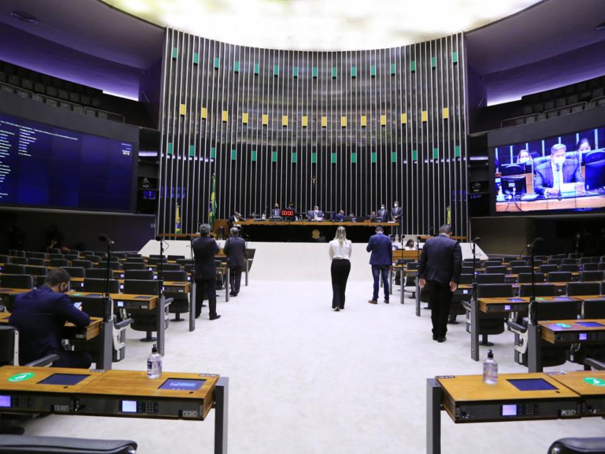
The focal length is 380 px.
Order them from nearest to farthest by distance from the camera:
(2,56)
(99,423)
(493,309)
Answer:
(99,423) → (493,309) → (2,56)

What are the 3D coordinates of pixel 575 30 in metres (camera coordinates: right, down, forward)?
(11.11, -8.00, 15.10)

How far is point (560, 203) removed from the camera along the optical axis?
13.1 m

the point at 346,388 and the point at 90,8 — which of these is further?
the point at 90,8

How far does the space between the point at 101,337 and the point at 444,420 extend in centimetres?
280

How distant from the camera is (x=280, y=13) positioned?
15.9 metres

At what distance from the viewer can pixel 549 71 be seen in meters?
18.2

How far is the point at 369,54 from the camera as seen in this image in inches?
742

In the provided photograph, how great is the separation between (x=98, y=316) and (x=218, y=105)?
1627 centimetres

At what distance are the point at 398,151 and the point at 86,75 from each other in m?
16.3

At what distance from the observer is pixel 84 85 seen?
752 inches

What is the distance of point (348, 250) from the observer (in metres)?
6.60

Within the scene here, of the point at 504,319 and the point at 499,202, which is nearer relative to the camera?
the point at 504,319

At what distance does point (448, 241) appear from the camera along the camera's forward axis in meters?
4.68

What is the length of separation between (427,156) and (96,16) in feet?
50.0

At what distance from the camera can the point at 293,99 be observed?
19019mm

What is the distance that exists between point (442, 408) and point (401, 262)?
22.5 ft

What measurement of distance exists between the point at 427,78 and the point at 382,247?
45.0ft

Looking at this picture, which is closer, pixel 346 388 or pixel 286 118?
pixel 346 388

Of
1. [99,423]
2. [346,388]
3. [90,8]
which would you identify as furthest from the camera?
[90,8]

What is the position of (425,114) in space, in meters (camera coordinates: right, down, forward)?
(5.86, -5.36, 17.80)

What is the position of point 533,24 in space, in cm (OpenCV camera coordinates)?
(938, -822, 1508)

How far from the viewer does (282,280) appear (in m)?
11.0
